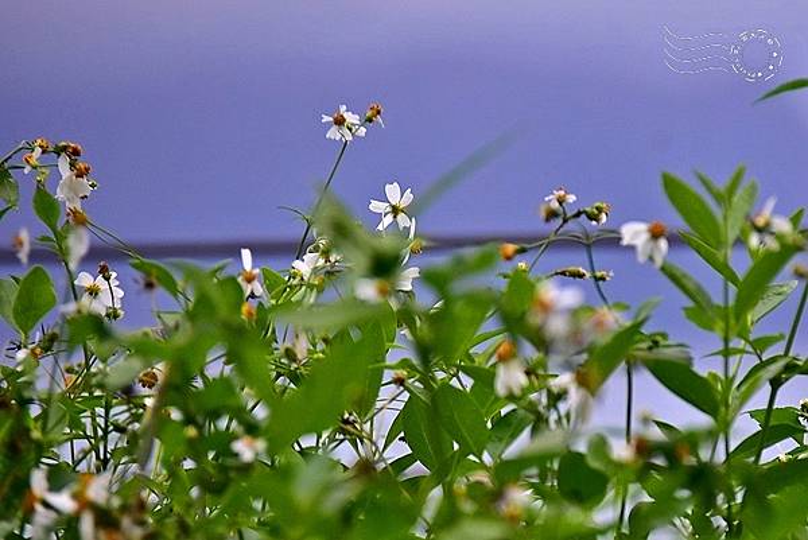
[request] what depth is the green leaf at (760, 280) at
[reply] Around 108.2 centimeters
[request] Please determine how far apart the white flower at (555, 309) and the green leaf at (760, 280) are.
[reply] Around 17.1 centimeters
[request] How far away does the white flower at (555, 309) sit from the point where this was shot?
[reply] Around 97.5 centimeters
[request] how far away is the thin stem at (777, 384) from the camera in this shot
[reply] Around 116.4 centimeters
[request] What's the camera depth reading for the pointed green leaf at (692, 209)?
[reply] Around 113.3 centimeters
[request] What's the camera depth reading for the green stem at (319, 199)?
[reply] Around 107.1 centimeters
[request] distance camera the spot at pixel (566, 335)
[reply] Around 100.7 centimeters
